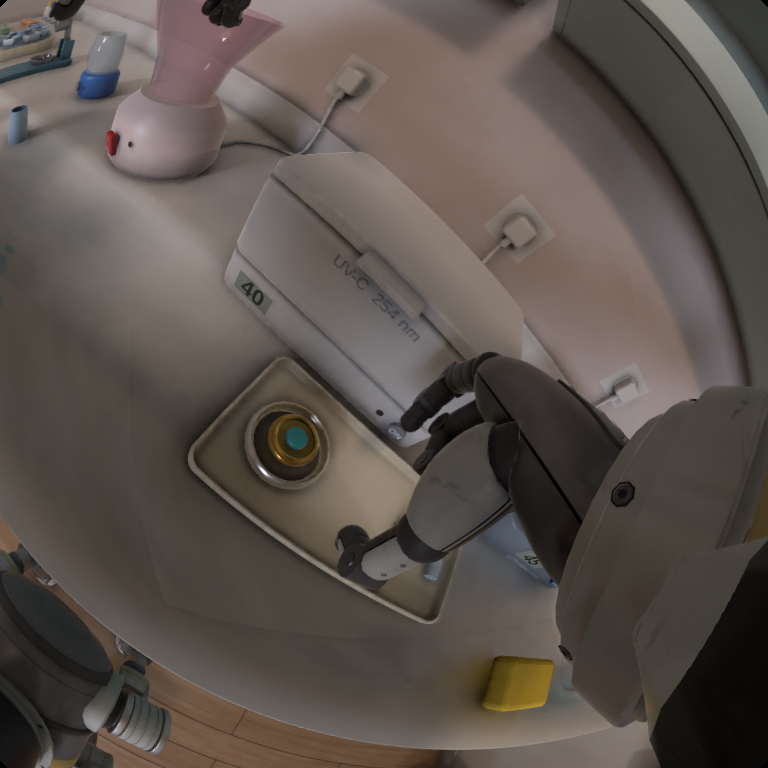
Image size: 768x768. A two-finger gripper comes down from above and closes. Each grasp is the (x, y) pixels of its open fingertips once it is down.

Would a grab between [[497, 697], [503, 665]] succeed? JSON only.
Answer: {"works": false, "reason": "too_narrow"}

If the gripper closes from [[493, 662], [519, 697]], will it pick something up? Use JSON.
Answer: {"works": false, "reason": "finger_hits_object"}

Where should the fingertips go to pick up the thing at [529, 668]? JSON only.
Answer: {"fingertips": [[504, 714], [520, 649]]}

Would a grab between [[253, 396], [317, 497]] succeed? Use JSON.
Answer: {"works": true}

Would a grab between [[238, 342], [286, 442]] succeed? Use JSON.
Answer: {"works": false, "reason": "blocked"}

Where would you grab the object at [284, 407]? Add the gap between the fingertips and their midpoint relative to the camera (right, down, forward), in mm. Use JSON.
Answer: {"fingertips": [[250, 400], [319, 493]], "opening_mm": 86, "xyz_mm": [-74, 47, 228]}

